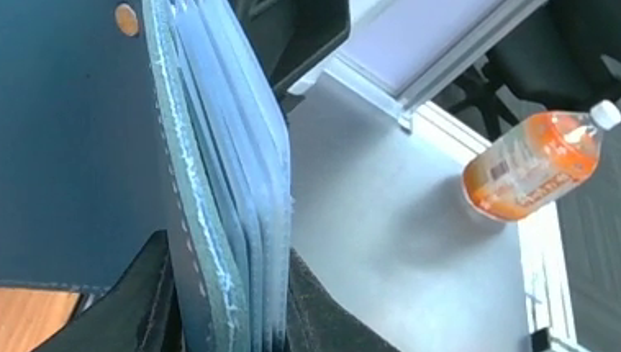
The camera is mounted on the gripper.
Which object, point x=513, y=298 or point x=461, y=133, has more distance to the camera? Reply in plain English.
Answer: Point x=461, y=133, by depth.
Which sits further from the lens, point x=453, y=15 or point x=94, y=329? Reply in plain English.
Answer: The more distant is point x=453, y=15.
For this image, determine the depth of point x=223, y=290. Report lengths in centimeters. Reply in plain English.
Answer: 9.5 centimeters from the camera.
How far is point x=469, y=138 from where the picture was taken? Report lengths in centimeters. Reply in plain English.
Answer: That's 105.8 centimeters.
